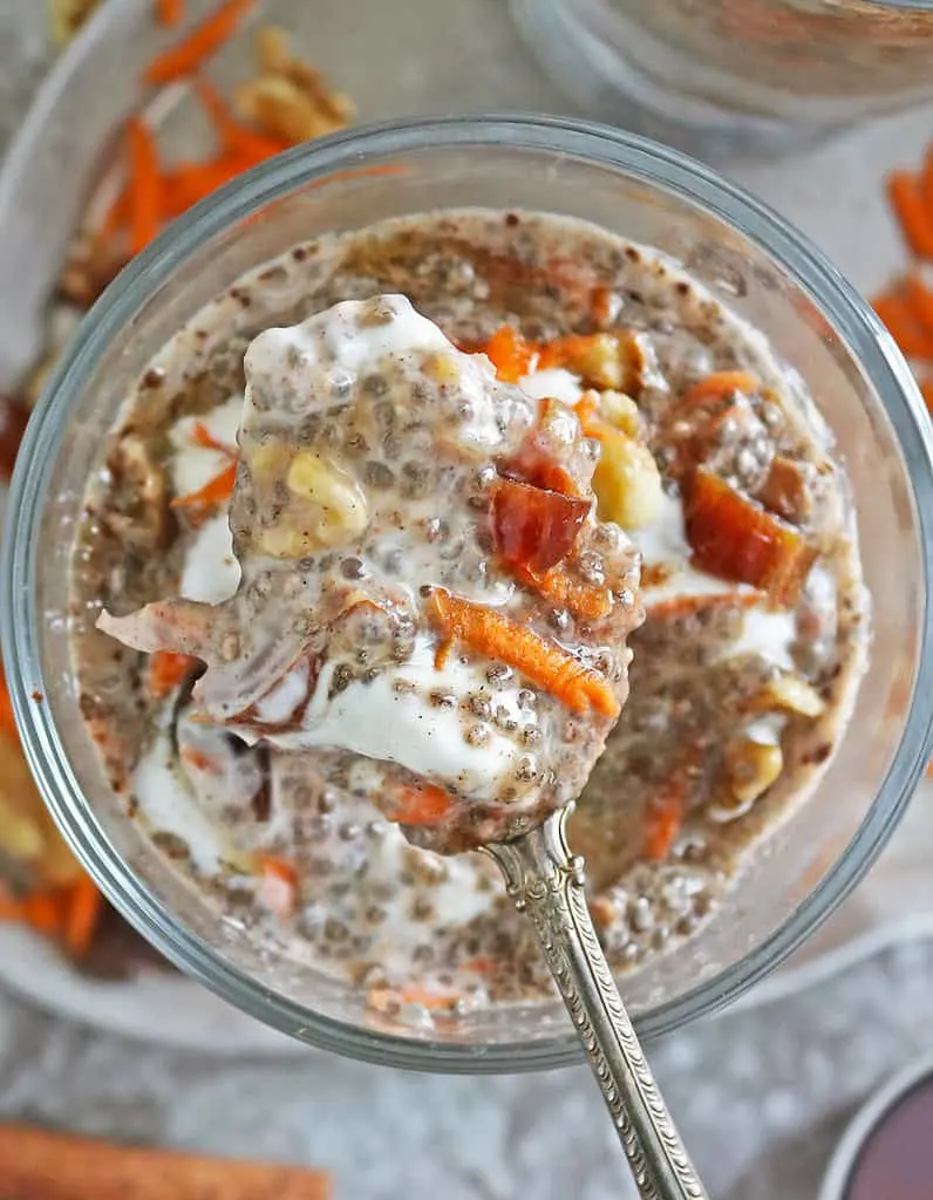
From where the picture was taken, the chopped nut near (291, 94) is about 28.7 cm away.
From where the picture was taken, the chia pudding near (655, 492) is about 23.1 cm away.
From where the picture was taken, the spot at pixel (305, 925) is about 24.8 cm away.
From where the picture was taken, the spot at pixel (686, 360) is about 24.6 cm away.
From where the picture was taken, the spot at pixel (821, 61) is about 25.8 cm away.
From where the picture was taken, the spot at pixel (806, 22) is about 24.7 cm away.
